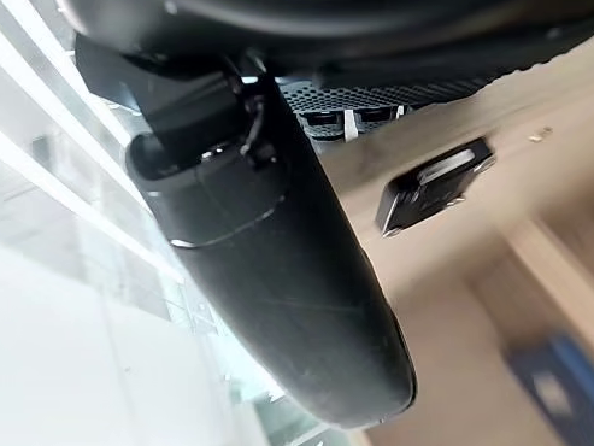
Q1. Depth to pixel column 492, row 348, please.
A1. About 516 mm.

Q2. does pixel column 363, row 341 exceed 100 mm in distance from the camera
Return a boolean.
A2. False

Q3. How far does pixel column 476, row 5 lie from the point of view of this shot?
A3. About 42 mm.

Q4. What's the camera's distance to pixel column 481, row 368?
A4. About 505 mm.

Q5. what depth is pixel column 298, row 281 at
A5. About 68 mm.

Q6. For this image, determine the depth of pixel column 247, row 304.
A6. About 69 mm.

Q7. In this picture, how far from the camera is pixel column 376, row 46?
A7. About 46 mm.

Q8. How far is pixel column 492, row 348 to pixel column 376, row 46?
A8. About 583 mm.

